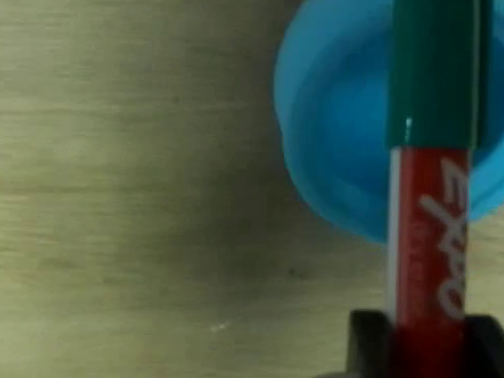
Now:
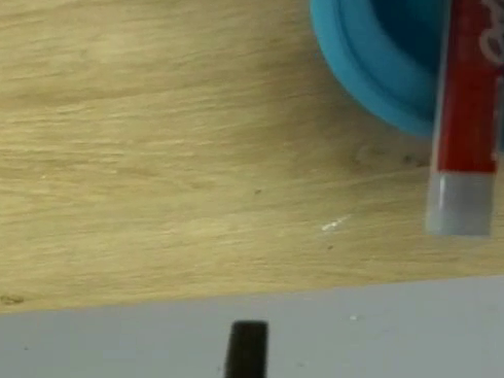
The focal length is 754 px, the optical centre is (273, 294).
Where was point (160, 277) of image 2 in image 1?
[53, 371]
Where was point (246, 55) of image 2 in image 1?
[181, 170]
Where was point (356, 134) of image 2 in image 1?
[256, 247]
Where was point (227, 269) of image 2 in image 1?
[119, 366]
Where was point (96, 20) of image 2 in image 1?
[64, 125]
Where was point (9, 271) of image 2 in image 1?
out of view
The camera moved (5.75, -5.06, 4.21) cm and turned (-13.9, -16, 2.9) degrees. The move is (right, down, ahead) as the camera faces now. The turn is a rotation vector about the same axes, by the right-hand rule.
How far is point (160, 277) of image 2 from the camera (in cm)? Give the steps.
Match in image 1: (53, 371)
Lens distortion: small
Without the rotation = (53, 371) rotated by (13.9, 16, -2.9) degrees = (269, 192)
Disparity in x = 269 − 160 = 109 px
Pixels from centre = 269 − 273 = -4 px
Depth = (focal length × move right − pixels from centre × move ahead) ÷ disparity = (754 × 5.75 − (-4) × 4.21) ÷ 109 = (4335.5 − (-16.84)) ÷ 109 = 4352.34 ÷ 109 = 39.9 cm
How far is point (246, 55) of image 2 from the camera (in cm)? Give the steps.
Match in image 1: (181, 170)
Lens distortion: small
Without the rotation = (181, 170) rotated by (13.9, 16, -2.9) degrees = (383, -32)
Disparity in x = 383 − 246 = 137 px
Pixels from centre = 383 − 273 = 110 px
Depth = (focal length × move right − pixels from centre × move ahead) ÷ disparity = (754 × 5.75 − 110 × 4.21) ÷ 137 = (4335.5 − 463.1) ÷ 137 = 3872.4 ÷ 137 = 28.3 cm
